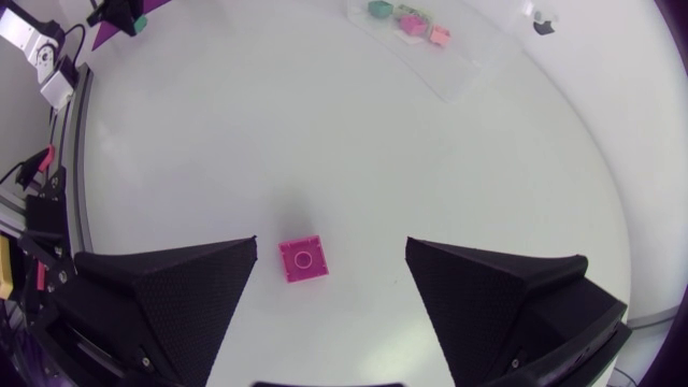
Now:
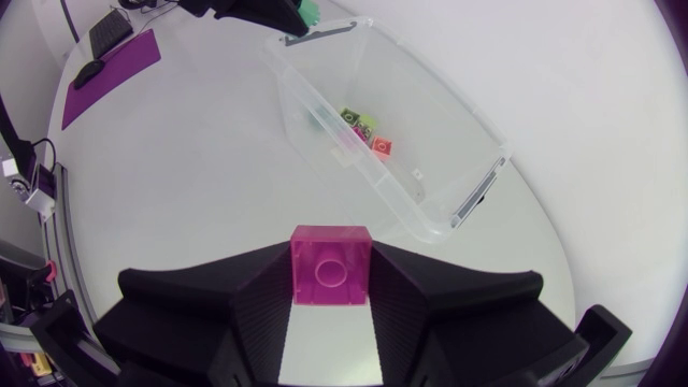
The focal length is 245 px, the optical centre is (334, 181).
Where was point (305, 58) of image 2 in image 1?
out of view
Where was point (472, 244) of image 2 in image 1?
[539, 133]
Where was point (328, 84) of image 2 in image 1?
out of view
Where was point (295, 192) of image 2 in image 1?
[361, 54]
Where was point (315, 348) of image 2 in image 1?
[400, 218]
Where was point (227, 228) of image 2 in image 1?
[284, 78]
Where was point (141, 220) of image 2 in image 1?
[175, 85]
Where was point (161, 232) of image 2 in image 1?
[199, 90]
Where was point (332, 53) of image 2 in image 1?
out of view
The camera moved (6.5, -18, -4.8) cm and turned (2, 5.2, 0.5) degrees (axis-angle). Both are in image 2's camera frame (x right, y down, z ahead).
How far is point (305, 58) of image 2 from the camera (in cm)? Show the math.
In image 1: out of view, so can't triangulate
Depth by eye ≈ 30.8 cm
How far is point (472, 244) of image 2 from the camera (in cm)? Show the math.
In image 1: (539, 133)
Lens distortion: too large to triangulate
Depth by eye ≈ 36.9 cm
